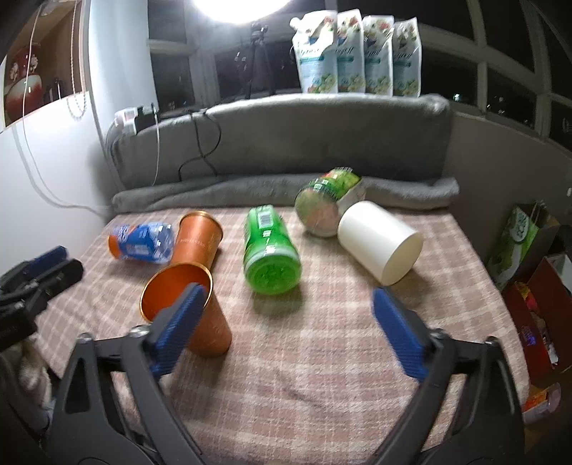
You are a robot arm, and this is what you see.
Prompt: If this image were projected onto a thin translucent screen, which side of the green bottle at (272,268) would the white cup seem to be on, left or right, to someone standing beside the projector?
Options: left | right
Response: right

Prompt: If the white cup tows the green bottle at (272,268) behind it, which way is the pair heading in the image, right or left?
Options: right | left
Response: right

